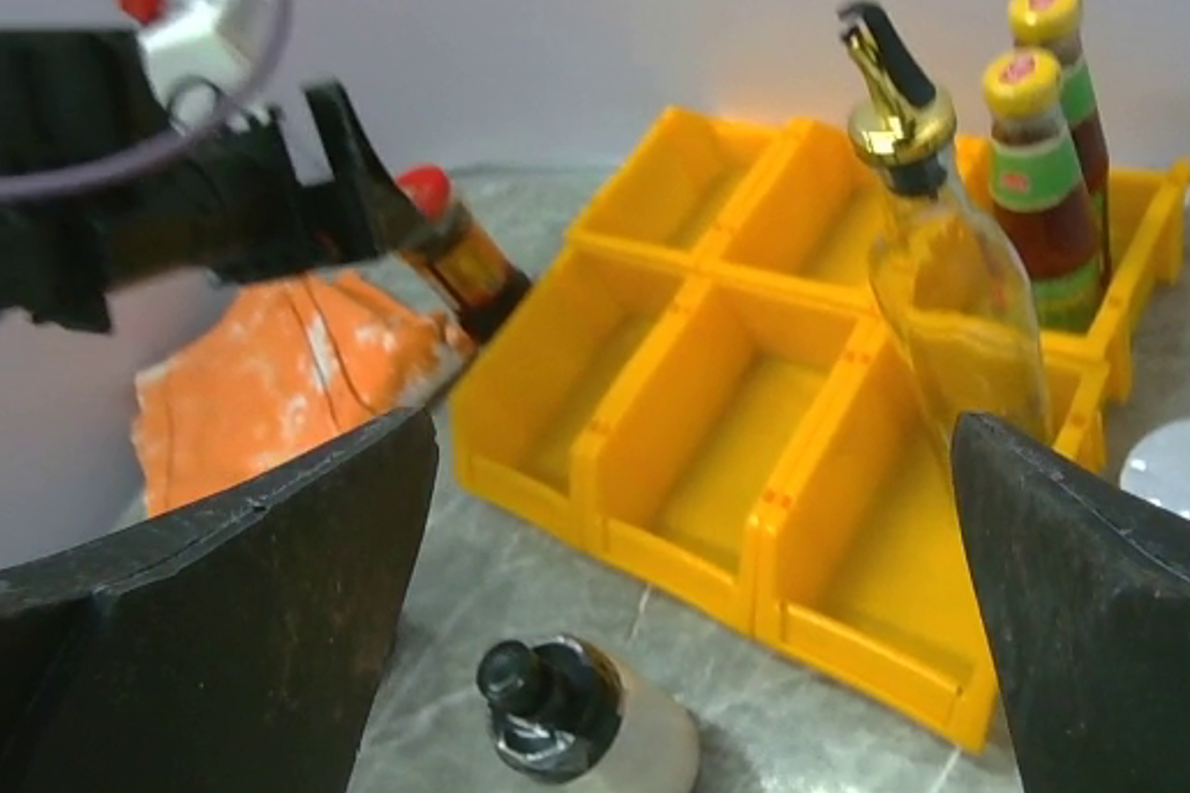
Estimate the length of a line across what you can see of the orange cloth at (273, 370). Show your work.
Actual size ≈ 25.1 cm
Edge pixels: (134, 440), (403, 306)
Size in pixels = √((403 − 134)² + (440 − 306)²) = 301 px
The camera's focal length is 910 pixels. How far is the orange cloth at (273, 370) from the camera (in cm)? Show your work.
Depth = focal length × actual size ÷ size in pixels = 910 × 25.1 ÷ 301 = 75.9 cm
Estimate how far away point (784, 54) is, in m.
0.641
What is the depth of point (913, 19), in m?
0.579
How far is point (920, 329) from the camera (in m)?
0.351
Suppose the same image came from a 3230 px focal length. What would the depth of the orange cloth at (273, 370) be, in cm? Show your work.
Depth = focal length × actual size ÷ size in pixels = 3230 × 25.1 ÷ 301 = 269.3 cm
